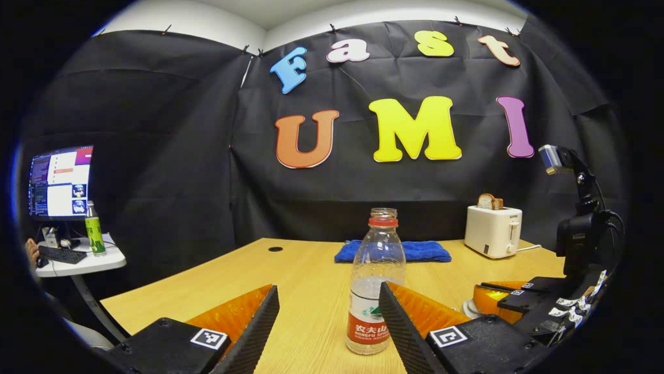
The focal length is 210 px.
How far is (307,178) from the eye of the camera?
814 millimetres

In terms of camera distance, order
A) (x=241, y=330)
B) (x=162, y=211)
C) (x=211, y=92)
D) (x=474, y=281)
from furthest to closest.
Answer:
(x=211, y=92) > (x=162, y=211) > (x=474, y=281) > (x=241, y=330)

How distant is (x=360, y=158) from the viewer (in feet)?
2.489

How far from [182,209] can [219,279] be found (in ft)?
1.611

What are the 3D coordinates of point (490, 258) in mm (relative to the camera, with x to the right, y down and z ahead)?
(476, 230, 446)

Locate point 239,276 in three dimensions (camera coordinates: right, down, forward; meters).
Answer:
(-0.224, 0.239, 0.415)

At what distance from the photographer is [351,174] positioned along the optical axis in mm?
762

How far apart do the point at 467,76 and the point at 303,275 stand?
3.489 feet

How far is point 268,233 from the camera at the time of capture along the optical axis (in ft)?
2.823

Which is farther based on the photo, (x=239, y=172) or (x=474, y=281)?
(x=239, y=172)

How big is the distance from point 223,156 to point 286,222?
0.469 metres

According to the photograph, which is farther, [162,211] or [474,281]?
[162,211]

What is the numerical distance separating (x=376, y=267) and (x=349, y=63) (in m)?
0.999

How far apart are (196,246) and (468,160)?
115.3 cm

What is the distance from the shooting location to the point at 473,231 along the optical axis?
21.39 inches

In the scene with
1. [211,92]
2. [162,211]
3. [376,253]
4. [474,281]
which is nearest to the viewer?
[376,253]

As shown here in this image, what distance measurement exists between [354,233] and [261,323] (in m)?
0.683

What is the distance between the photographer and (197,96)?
0.769 meters

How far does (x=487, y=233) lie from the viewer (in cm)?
45.4

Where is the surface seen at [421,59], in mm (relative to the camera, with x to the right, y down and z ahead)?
(407, -682, 715)

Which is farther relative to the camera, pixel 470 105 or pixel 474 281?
pixel 470 105

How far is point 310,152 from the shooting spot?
832 millimetres

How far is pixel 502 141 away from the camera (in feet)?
1.954
